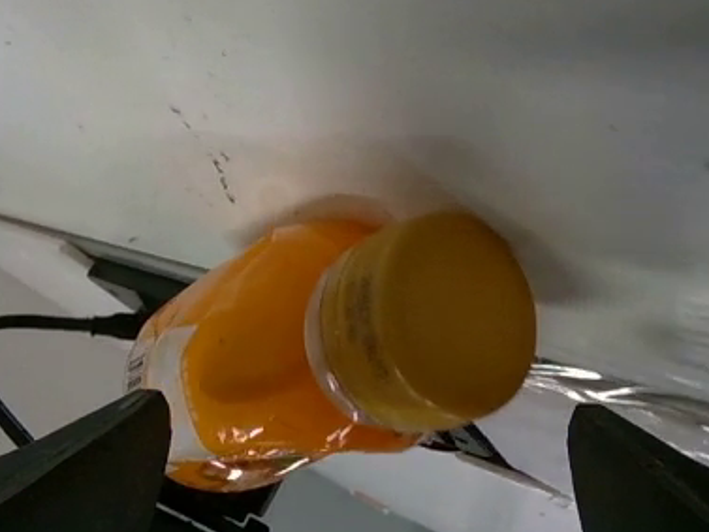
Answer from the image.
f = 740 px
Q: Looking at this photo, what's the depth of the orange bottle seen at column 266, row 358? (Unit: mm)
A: 155 mm
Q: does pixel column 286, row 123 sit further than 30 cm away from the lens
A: no
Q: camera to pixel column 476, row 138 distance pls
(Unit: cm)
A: 12.2 cm
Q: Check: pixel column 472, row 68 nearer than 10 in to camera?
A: yes
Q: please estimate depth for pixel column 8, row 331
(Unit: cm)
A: 53.2 cm
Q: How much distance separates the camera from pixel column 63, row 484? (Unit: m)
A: 0.104 m
